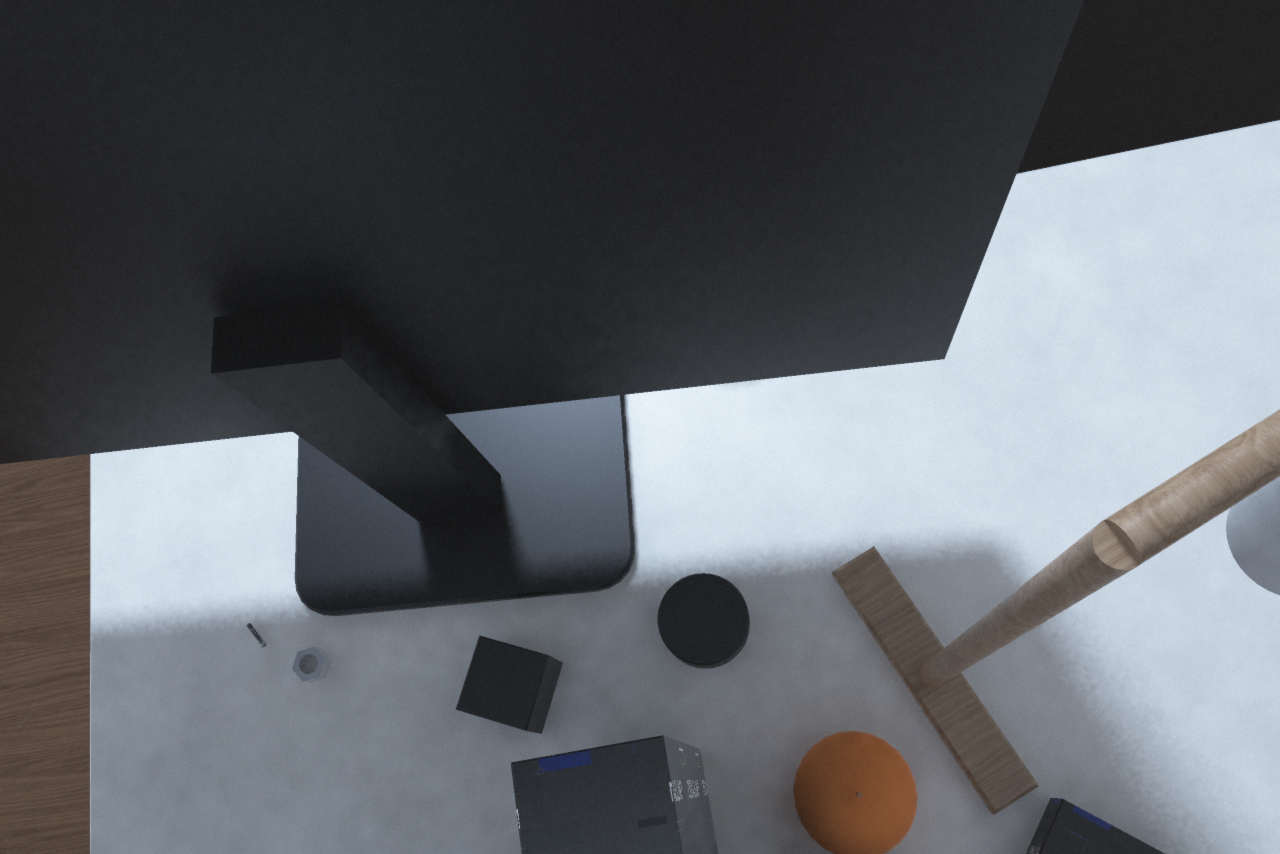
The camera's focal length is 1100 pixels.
Prompt: How far off is the nut near (303, 660) from the spot at (1060, 630)?
Response: Approx. 461 mm

Prompt: How far off is the cylinder near (703, 620) from the monitor near (482, 242)?
Response: Approx. 314 mm

Prompt: How far off is the block near (509, 685) from the spot at (85, 848)?
Response: Approx. 1272 mm

Prompt: How far off is the spot at (1179, 754) from the spot at (480, 445)?
Response: Approx. 452 mm

